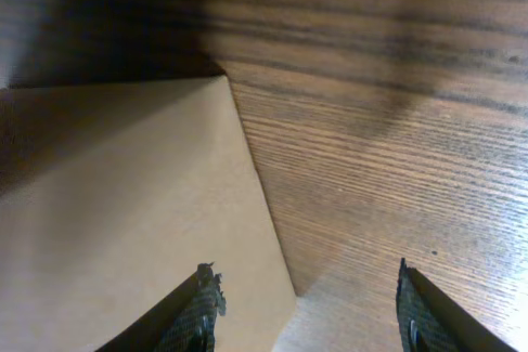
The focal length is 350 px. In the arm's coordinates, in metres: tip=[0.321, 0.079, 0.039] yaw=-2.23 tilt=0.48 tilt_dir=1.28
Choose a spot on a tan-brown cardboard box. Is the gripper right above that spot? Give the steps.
Tan-brown cardboard box: pixel (89, 239)
Spot straight below the gripper: (367, 182)
Offset right in the picture ≈ -0.057 m
Offset up in the picture ≈ 0.010 m (as if seen from straight overhead; perspective puts the point's pixel below the landing spot)
Picture right, in the arm's axes = (cos(yaw), sin(yaw)) = (cos(-2.23), sin(-2.23)) = (-0.612, -0.790)
Picture up, in the arm's axes = (-sin(yaw), cos(yaw)) = (0.790, -0.612)
Move = offset right × picture right + offset up × picture up = -0.057 × (-0.612, -0.790) + 0.010 × (0.790, -0.612) = (0.043, 0.039) m
Goal = tip + move = (0.321, 0.079) + (0.043, 0.039) = (0.364, 0.118) m
Length of the move = √(0.043² + 0.039²) = 0.058 m
Lined up (within 0.02 m)? 0.058 ≥ 0.02, so no
